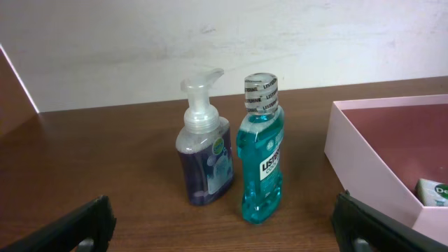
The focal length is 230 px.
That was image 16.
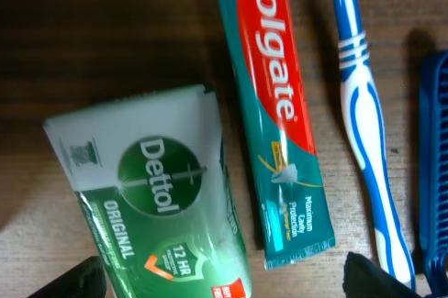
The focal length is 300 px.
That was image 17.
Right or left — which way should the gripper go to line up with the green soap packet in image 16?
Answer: right
